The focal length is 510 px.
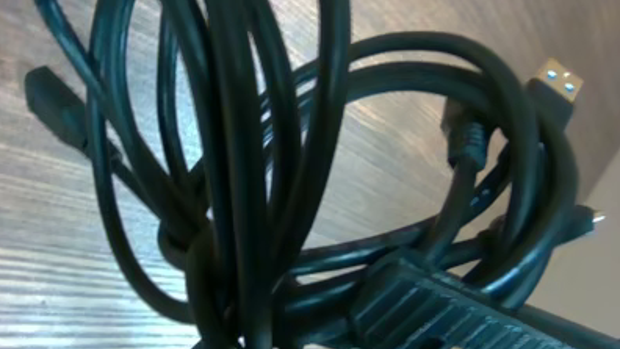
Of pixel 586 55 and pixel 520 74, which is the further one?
pixel 586 55

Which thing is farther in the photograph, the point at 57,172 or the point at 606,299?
the point at 606,299

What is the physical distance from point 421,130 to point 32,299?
0.294 meters

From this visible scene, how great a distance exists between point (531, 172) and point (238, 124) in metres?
0.069

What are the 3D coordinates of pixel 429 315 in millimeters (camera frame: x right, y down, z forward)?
(23, 27, 98)

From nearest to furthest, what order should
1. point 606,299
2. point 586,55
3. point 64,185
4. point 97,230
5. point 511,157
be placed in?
point 511,157 < point 64,185 < point 97,230 < point 586,55 < point 606,299

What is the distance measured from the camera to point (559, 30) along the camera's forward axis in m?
0.488

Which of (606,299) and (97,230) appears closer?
(97,230)

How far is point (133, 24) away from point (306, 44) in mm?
101

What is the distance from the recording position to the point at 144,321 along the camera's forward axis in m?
0.292

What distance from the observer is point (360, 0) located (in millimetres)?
299

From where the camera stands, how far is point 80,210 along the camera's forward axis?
233 mm

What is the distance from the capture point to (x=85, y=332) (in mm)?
264

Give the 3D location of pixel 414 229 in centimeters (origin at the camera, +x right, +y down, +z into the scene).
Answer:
(2.3, 1.2, 11.2)

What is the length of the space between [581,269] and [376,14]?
652 mm

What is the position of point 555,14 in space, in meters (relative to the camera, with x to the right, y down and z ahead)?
(0.215, -0.140, 0.467)

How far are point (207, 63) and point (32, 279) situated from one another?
0.196 meters

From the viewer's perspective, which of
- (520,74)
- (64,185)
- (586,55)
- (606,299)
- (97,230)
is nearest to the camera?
(64,185)

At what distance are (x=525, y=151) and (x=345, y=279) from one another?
0.050 m

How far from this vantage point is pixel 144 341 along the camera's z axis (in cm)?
29.9

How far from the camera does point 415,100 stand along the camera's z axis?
380 millimetres

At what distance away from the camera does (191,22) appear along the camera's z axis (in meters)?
0.088

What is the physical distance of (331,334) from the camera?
0.106 meters
